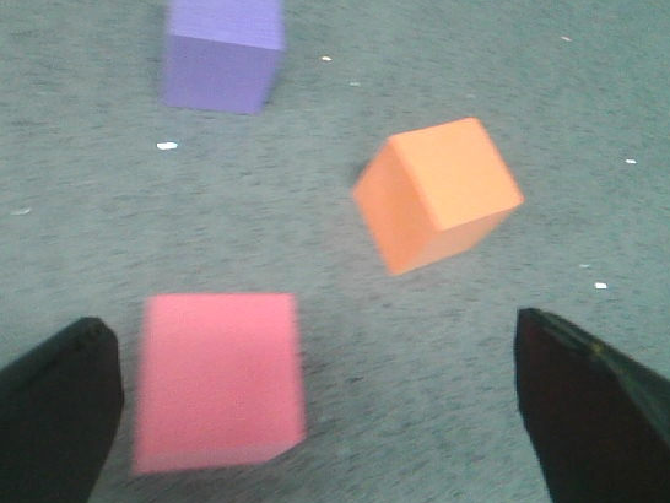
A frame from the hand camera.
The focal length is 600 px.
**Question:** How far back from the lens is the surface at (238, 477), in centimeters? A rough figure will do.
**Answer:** The depth of the surface at (238, 477) is 28 centimeters.

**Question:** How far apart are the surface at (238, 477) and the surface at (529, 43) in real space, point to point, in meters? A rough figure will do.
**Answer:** Measured in 3D, the distance from the surface at (238, 477) to the surface at (529, 43) is 0.40 meters.

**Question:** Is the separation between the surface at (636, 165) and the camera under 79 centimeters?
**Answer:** yes

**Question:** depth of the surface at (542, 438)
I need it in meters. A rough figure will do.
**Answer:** The range from the camera to the surface at (542, 438) is 0.10 meters.

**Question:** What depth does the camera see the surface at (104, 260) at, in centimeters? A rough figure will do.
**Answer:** From where the picture was taken, the surface at (104, 260) is about 30 centimeters away.

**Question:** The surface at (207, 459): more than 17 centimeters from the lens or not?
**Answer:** yes

